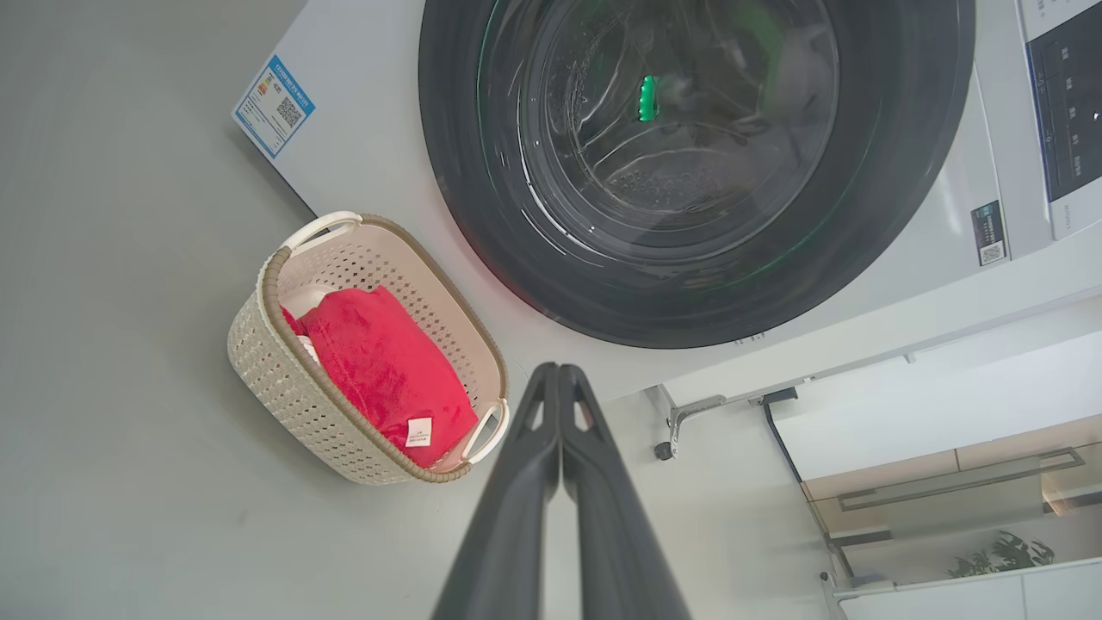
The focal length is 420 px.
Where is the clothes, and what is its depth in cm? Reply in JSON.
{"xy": [378, 365], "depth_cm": 40.4}
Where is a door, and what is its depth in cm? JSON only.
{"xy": [697, 164], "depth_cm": 45.1}
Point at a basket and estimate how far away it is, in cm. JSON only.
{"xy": [283, 378], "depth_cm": 35.3}
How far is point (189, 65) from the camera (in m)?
0.457
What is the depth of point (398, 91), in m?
0.445
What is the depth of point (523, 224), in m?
0.465
